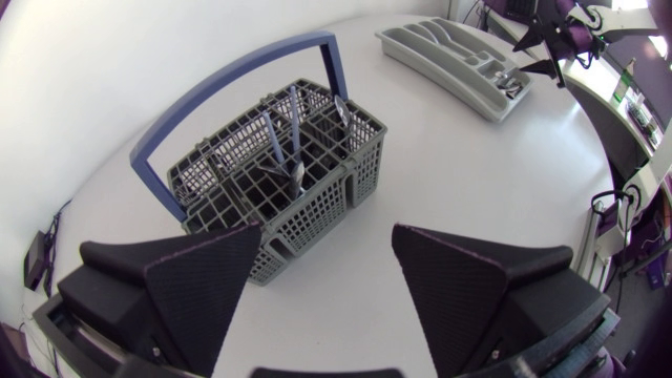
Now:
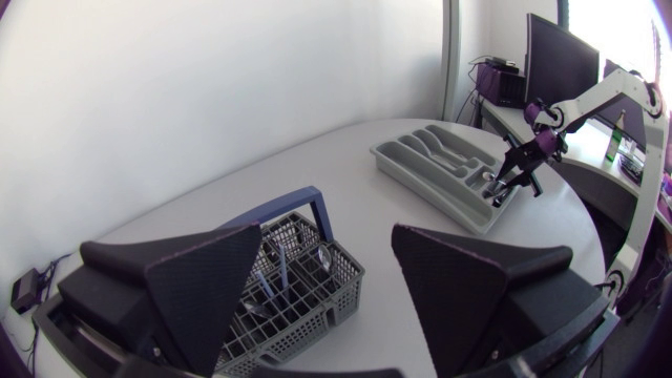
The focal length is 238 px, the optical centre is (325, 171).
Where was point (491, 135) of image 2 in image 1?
[499, 40]
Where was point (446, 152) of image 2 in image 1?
[454, 44]
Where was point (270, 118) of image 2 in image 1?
[266, 10]
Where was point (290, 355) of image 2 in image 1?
[304, 245]
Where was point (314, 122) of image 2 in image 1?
[313, 14]
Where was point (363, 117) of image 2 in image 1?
[364, 11]
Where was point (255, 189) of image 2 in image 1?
[254, 79]
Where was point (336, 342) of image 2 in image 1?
[354, 226]
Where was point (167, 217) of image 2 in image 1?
hidden
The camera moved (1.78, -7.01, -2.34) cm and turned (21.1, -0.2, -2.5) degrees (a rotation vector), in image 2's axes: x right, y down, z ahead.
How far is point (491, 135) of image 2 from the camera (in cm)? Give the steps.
Match in image 1: (499, 40)
Lens distortion: too large to triangulate
Estimated depth ≈ 74.5 cm
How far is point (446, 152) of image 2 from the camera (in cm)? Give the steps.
Match in image 1: (454, 44)
Lens distortion: too large to triangulate
Estimated depth ≈ 63.1 cm
